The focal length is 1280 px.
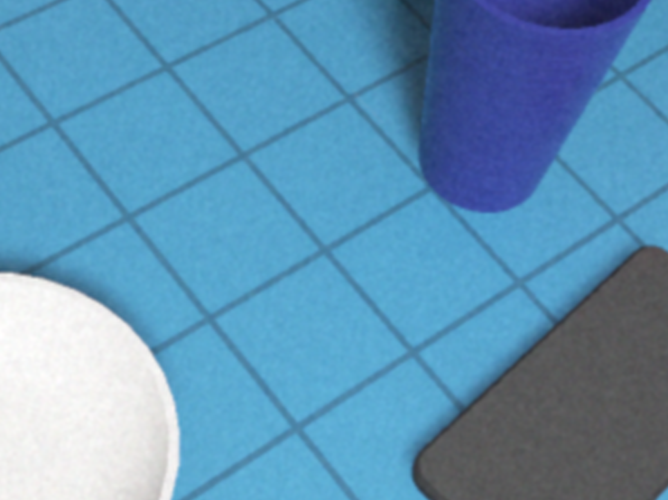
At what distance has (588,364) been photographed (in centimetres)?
45.7

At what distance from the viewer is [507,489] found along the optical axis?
0.427 meters

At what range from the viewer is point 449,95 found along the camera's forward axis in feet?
1.476

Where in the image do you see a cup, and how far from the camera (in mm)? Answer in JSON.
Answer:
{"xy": [514, 66], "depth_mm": 416}

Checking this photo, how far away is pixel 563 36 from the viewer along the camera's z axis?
15.75 inches

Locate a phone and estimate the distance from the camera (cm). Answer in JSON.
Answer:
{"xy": [595, 422], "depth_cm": 44.5}

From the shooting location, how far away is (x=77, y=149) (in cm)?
49.4

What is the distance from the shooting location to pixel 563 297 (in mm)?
482

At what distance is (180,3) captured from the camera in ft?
1.773
